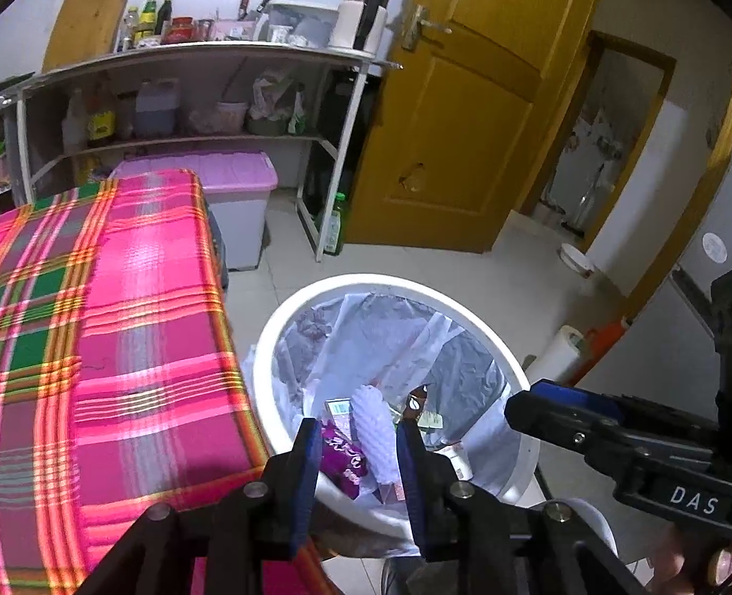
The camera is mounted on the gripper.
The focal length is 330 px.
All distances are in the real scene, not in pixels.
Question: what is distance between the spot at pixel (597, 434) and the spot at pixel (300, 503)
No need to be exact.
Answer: about 4 inches

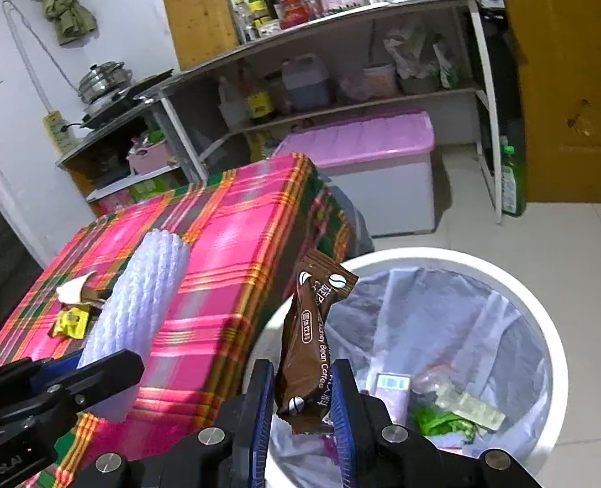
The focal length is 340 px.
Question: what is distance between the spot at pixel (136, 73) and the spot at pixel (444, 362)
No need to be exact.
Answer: about 72 inches

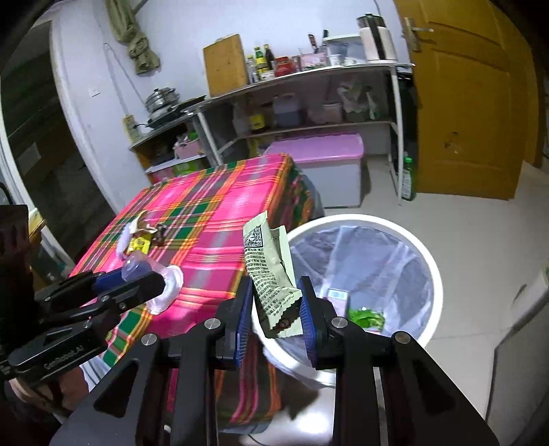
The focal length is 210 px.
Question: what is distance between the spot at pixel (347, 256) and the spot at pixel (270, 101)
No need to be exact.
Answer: about 47 inches

